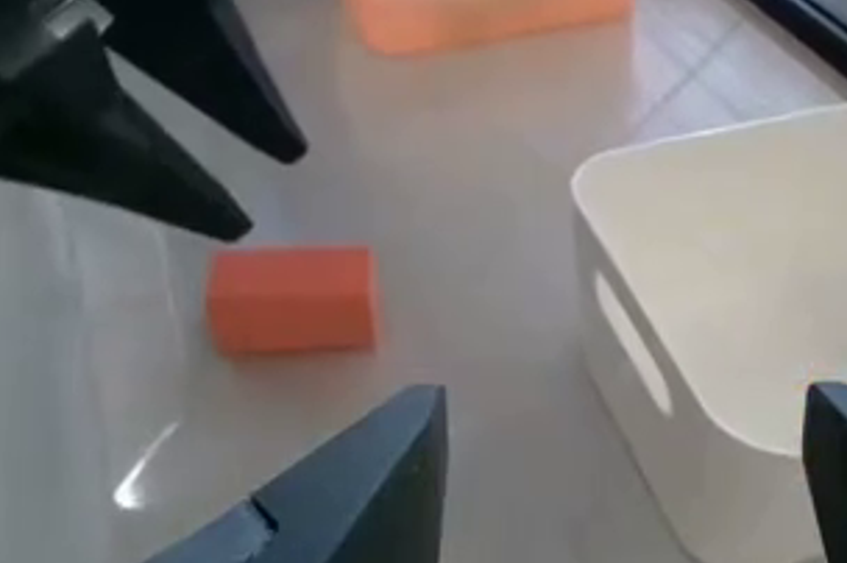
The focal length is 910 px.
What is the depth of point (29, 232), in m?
0.40
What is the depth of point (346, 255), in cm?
34.7
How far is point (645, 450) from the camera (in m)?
0.31
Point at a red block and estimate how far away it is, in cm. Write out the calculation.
Pixel: (293, 294)
Edges: (207, 301), (374, 301)
Span in pixels = 374 - 207 = 167 px
Physical span ~ 6.1 cm
Distance = focal length * physical span / span in pixels = 910 * 6.1 / 167 = 33.2 cm
